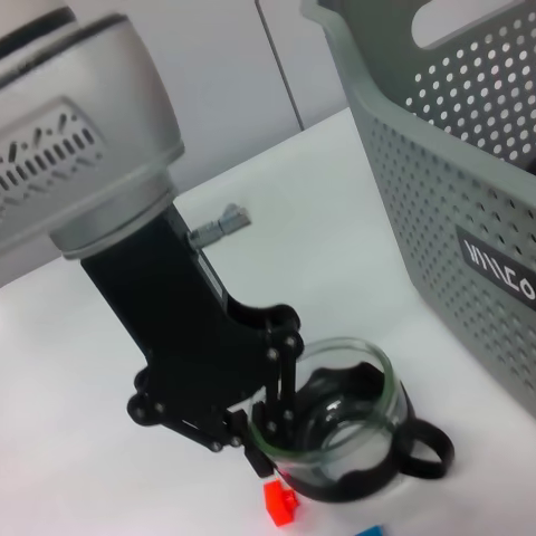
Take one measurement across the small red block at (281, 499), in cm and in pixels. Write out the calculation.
Actual size ≈ 1.7 cm
Endpoints: (265, 508), (295, 493)
Apparent size = √((295 - 265)² + (508 - 493)²) = 34 px
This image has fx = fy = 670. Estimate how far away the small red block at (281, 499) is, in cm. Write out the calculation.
Distance from the camera = focal length × actual size / apparent size = 670 × 1.7 / 34 = 33.5 cm
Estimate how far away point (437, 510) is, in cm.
31.3
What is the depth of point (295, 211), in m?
0.58
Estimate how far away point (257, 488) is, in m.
0.36
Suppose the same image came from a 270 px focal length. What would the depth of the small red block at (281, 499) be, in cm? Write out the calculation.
Distance from the camera = focal length × actual size / apparent size = 270 × 1.7 / 34 = 13.5 cm
